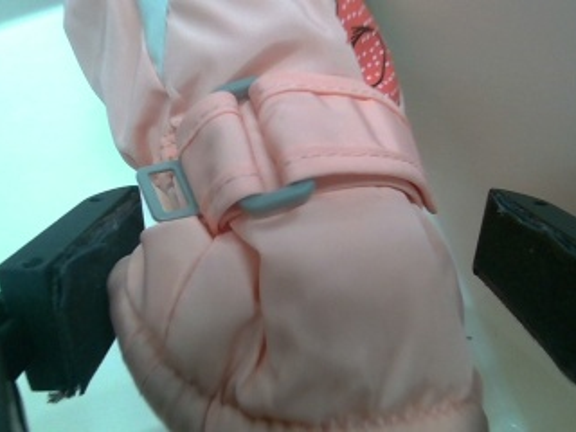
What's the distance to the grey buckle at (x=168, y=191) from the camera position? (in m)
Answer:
Approximately 0.077 metres.
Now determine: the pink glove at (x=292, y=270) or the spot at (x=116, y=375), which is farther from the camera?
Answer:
The spot at (x=116, y=375).
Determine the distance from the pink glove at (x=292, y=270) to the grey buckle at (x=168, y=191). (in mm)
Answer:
Approximately 32 millimetres.
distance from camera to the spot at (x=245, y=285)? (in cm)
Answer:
Approximately 6.3 centimetres.
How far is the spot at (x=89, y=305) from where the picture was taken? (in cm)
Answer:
Approximately 7.1 centimetres.
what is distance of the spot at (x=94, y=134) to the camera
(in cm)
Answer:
Approximately 17.9 centimetres.
